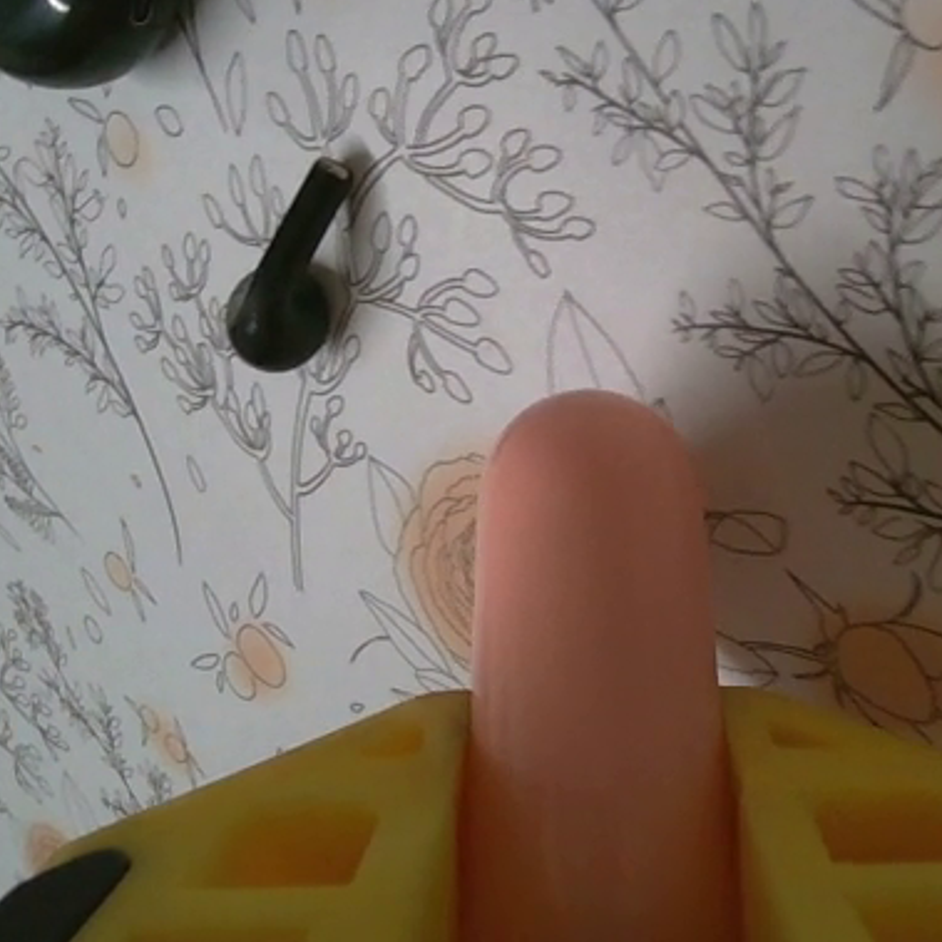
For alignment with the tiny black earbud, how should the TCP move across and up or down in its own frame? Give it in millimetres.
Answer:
42 mm left, 22 mm up
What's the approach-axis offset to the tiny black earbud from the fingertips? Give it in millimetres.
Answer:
roughly 55 mm
